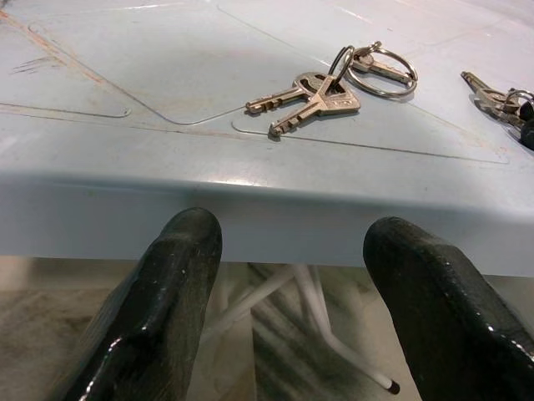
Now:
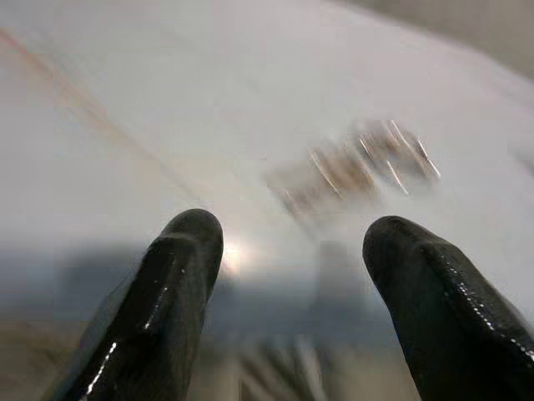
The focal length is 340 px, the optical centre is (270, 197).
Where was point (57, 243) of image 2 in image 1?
[6, 166]
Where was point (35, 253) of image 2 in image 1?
out of view
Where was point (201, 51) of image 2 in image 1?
out of view
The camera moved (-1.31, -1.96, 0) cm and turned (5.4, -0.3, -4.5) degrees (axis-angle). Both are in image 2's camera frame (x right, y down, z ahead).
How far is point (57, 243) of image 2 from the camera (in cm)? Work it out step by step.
Same point in image 1: (6, 166)
Lens distortion: small
Corrected for the turn = (6, 166) rotated by (-5.4, 0.3, 4.5) degrees = (13, 178)
Disparity in y = 178 - 243 = -65 px
Pixels from centre = 178 - 197 = -19 px
Depth = (focal length · move down - pixels from centre · move ahead) / disparity = (340 · (-1.96) - (-19) · 0) / (-65) = (-666.4 - 0) / (-65) = -666.4 / (-65) = 10.3 cm
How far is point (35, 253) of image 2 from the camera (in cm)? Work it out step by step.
Same point in image 1: out of view, so can't triangulate
Estimated depth ≈ 9.8 cm
